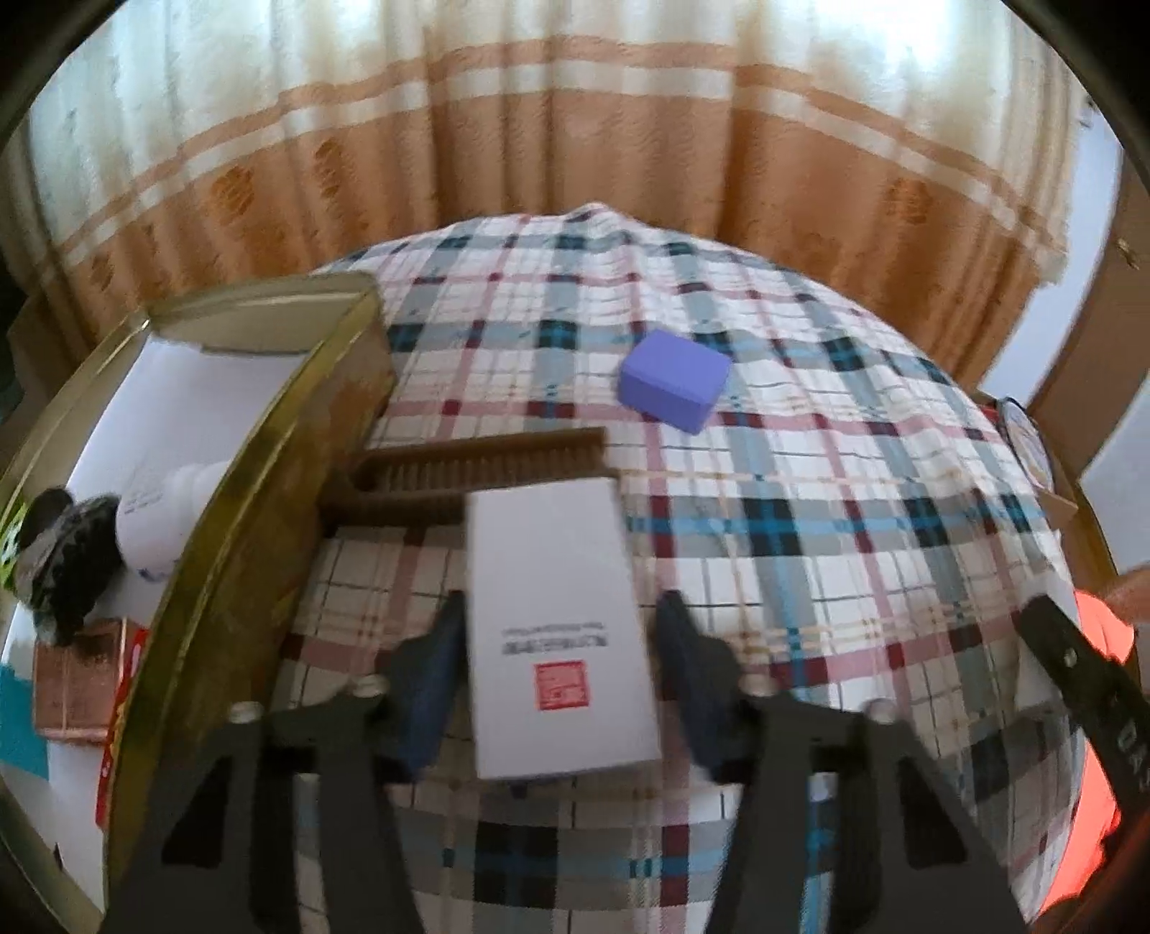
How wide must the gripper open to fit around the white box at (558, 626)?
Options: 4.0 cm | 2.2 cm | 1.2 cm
4.0 cm
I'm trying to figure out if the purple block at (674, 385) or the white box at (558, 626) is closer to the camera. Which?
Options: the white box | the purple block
the white box
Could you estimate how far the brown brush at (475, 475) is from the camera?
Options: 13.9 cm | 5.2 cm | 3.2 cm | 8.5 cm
13.9 cm
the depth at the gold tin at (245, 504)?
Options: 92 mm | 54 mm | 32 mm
92 mm
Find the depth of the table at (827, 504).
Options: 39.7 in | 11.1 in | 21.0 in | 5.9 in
5.9 in
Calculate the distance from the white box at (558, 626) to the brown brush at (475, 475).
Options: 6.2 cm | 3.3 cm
6.2 cm
